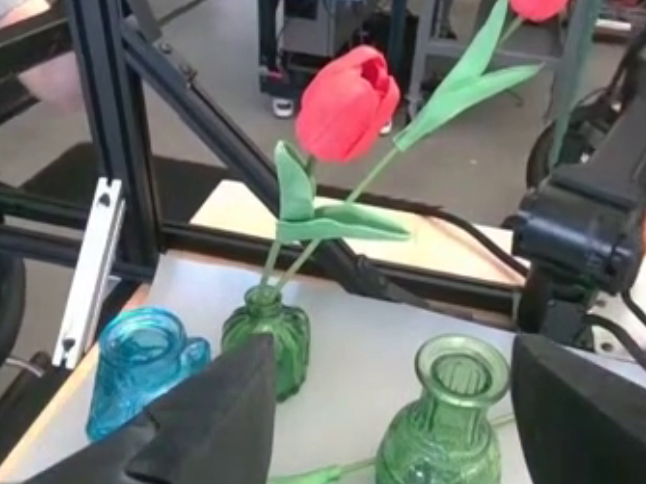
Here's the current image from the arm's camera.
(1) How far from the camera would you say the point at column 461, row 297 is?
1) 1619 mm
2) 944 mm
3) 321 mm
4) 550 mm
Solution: 4
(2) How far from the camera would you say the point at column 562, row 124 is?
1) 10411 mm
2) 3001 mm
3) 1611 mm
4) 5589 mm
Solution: 3
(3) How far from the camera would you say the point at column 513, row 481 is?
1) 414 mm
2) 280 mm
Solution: 1
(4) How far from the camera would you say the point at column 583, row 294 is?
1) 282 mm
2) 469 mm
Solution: 2
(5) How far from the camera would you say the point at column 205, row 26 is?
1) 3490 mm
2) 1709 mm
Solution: 1
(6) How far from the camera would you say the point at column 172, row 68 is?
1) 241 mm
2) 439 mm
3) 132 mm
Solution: 2
